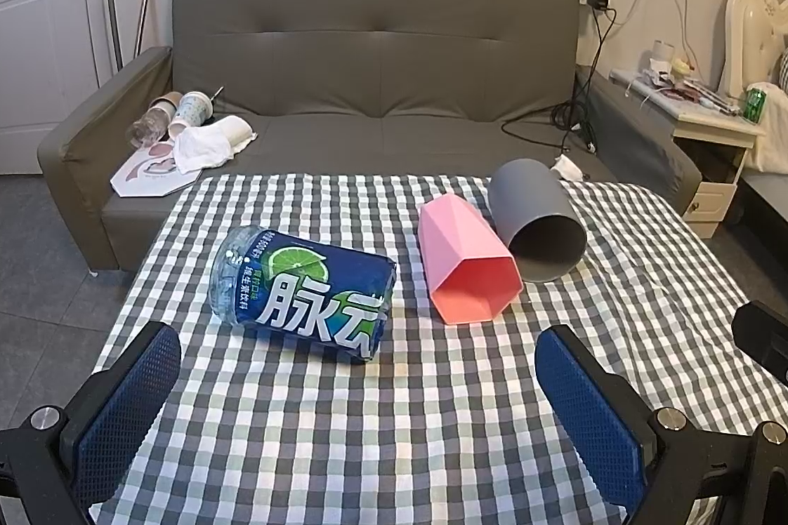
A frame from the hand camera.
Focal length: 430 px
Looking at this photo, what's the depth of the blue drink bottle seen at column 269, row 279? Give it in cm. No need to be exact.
25 centimeters.

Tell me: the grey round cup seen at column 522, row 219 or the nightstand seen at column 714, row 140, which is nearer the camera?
The grey round cup.

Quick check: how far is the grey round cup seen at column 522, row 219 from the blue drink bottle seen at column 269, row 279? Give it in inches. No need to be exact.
8 inches.

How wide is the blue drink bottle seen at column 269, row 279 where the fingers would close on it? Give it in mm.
59 millimeters.

